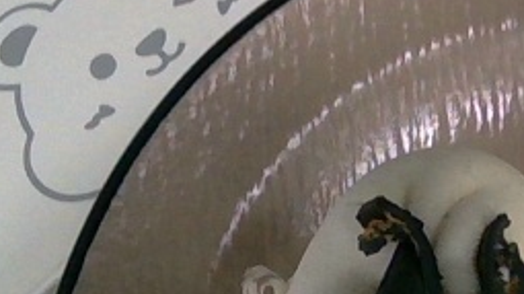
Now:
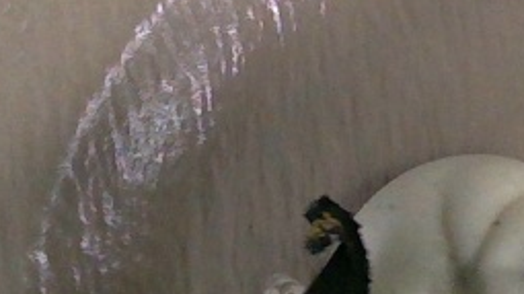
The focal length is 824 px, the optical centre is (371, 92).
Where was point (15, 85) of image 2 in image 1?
[191, 175]
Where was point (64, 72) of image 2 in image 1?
[228, 169]
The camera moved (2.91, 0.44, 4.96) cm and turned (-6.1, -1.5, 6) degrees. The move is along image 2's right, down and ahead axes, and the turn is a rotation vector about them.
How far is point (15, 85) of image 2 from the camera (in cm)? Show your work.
Match in image 1: (191, 175)
Lens distortion: small
With the camera's turn undone = (191, 175) rotated by (6.1, 1.5, -6) degrees = (219, 104)
Disparity in x = 219 − 15 = 204 px
Pixels from centre = 219 − 371 = -152 px
Depth = (focal length × move right − pixels from centre × move ahead) ÷ disparity = (824 × 2.91 − (-152) × 4.96) ÷ 204 = (2397.84 − (-753.92)) ÷ 204 = 3151.76 ÷ 204 = 15.4 cm
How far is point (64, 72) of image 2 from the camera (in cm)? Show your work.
Match in image 1: (228, 169)
Lens distortion: small
With the camera's turn undone = (228, 169) rotated by (6.1, 1.5, -6) degrees = (255, 94)
Disparity in x = 255 − 64 = 191 px
Pixels from centre = 255 − 371 = -116 px
Depth = (focal length × move right − pixels from centre × move ahead) ÷ disparity = (824 × 2.91 − (-116) × 4.96) ÷ 191 = (2397.84 − (-575.36)) ÷ 191 = 2973.2 ÷ 191 = 15.6 cm
